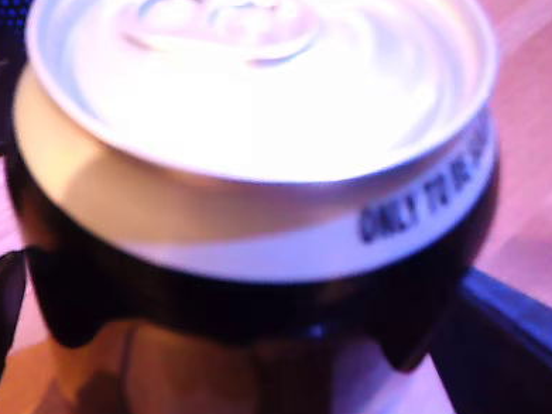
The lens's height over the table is 15.5 cm.
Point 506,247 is 0.0 cm above the table.
